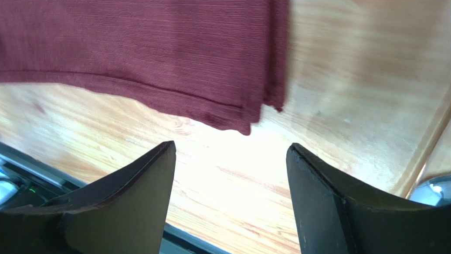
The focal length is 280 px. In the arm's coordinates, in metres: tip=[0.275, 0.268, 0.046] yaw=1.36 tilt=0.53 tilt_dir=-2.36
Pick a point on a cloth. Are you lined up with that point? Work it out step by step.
Cloth: pixel (153, 31)
Where the gripper would land: (249, 121)
Error right in the picture ≈ -0.063 m
Error up in the picture ≈ 0.047 m
Picture right, in the arm's axes = (cos(yaw), sin(yaw)) = (cos(1.36), sin(1.36)) = (0.209, 0.978)
Picture up, in the arm's axes = (-sin(yaw), cos(yaw)) = (-0.978, 0.209)
Move = error right · picture right + error up · picture up = -0.063 · (0.209, 0.978) + 0.047 · (-0.978, 0.209) = (-0.059, -0.052) m
Goal = tip + move = (0.275, 0.268) + (-0.059, -0.052) = (0.216, 0.216) m
Distance to move = √((-0.059)² + (-0.052)²) = 0.079 m
Lined up (within 0.02 m)? 0.079 ≥ 0.02, so no
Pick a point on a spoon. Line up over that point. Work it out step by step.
Spoon: pixel (449, 188)
Where the gripper would land: (249, 121)
Error right in the picture ≈ 0.106 m
Error up in the picture ≈ -0.009 m
Picture right, in the arm's axes = (cos(yaw), sin(yaw)) = (cos(1.36), sin(1.36)) = (0.209, 0.978)
Picture up, in the arm's axes = (-sin(yaw), cos(yaw)) = (-0.978, 0.209)
Move = error right · picture right + error up · picture up = 0.106 · (0.209, 0.978) + (-0.009) · (-0.978, 0.209) = (0.031, 0.102) m
Goal = tip + move = (0.275, 0.268) + (0.031, 0.102) = (0.306, 0.370) m
Distance to move = √(0.031² + 0.102²) = 0.107 m
Already lined up (within 0.02 m)? 0.107 ≥ 0.02, so no
